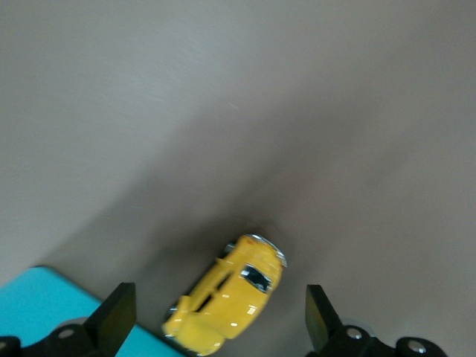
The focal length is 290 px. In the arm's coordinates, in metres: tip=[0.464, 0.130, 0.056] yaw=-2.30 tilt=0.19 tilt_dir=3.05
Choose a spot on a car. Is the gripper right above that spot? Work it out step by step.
Car: pixel (230, 293)
Going straight down, the gripper lands at: (217, 239)
Error right in the image: about 0.007 m
Error up in the image: about -0.029 m
Image right, in the arm's axes = (cos(yaw), sin(yaw)) = (cos(-2.30), sin(-2.30)) = (-0.666, -0.746)
Image up, in the arm's axes = (-sin(yaw), cos(yaw)) = (0.746, -0.666)
Move = error right * image right + error up * image up = 0.007 * (-0.666, -0.746) + (-0.029) * (0.746, -0.666) = (-0.026, 0.014) m
New position = tip + move = (0.464, 0.130) + (-0.026, 0.014) = (0.438, 0.144) m
Length of the move = sqrt((-0.026)^2 + 0.014^2) = 0.030 m
Lined up (within 0.02 m)? 0.030 >= 0.02, so no
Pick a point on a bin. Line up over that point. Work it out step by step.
Bin: pixel (44, 305)
Going straight down, the gripper lands at: (217, 239)
Error right in the image: about -0.114 m
Error up in the image: about -0.019 m
Image right, in the arm's axes = (cos(yaw), sin(yaw)) = (cos(-2.30), sin(-2.30)) = (-0.666, -0.746)
Image up, in the arm's axes = (-sin(yaw), cos(yaw)) = (0.746, -0.666)
Move = error right * image right + error up * image up = -0.114 * (-0.666, -0.746) + (-0.019) * (0.746, -0.666) = (0.062, 0.098) m
New position = tip + move = (0.464, 0.130) + (0.062, 0.098) = (0.526, 0.228) m
Length of the move = sqrt(0.062^2 + 0.098^2) = 0.116 m
Lined up before the move (within 0.02 m)? 0.116 >= 0.02, so no
